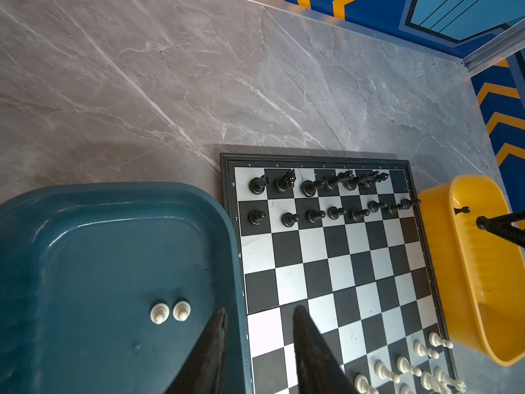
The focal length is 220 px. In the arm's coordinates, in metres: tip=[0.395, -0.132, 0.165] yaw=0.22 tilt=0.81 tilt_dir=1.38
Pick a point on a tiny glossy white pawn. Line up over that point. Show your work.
Tiny glossy white pawn: at (423, 350)
Spot straight below the gripper: (204, 283)
Gap right in the picture ≈ 0.281 m
Gap up in the picture ≈ -0.087 m
Picture right, in the arm's axes = (cos(yaw), sin(yaw)) = (cos(0.22), sin(0.22)) = (0.976, 0.218)
Picture up, in the arm's axes = (-sin(yaw), cos(yaw)) = (-0.218, 0.976)
Move = gap right × picture right + gap up × picture up = 0.281 × (0.976, 0.218) + (-0.087) × (-0.218, 0.976) = (0.293, -0.024) m
Target = tip + move = (0.395, -0.132) + (0.293, -0.024) = (0.688, -0.156) m
Distance to move = √(0.293² + (-0.024)²) = 0.294 m
Lined up already (within 0.02 m)? 0.294 ≥ 0.02, so no
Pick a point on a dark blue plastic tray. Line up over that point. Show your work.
Dark blue plastic tray: at (73, 257)
Spot straight below the gripper: (204, 283)
Gap right in the picture ≈ -0.111 m
Gap up in the picture ≈ 0.025 m
Picture right, in the arm's axes = (cos(yaw), sin(yaw)) = (cos(0.22), sin(0.22)) = (0.976, 0.218)
Picture up, in the arm's axes = (-sin(yaw), cos(yaw)) = (-0.218, 0.976)
Move = gap right × picture right + gap up × picture up = -0.111 × (0.976, 0.218) + 0.025 × (-0.218, 0.976) = (-0.114, 0.000) m
Target = tip + move = (0.395, -0.132) + (-0.114, 0.000) = (0.281, -0.132) m
Distance to move = √((-0.114)² + 0.000²) = 0.114 m
Lined up already (within 0.02 m)? 0.114 ≥ 0.02, so no
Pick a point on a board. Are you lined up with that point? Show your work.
Board: at (344, 267)
Spot straight below the gripper: (204, 283)
Gap right in the picture ≈ 0.169 m
Gap up in the picture ≈ 0.011 m
Picture right, in the arm's axes = (cos(yaw), sin(yaw)) = (cos(0.22), sin(0.22)) = (0.976, 0.218)
Picture up, in the arm's axes = (-sin(yaw), cos(yaw)) = (-0.218, 0.976)
Move = gap right × picture right + gap up × picture up = 0.169 × (0.976, 0.218) + 0.011 × (-0.218, 0.976) = (0.163, 0.048) m
Target = tip + move = (0.395, -0.132) + (0.163, 0.048) = (0.558, -0.084) m
Distance to move = √(0.163² + 0.048²) = 0.170 m
Lined up (within 0.02 m)? 0.170 ≥ 0.02, so no
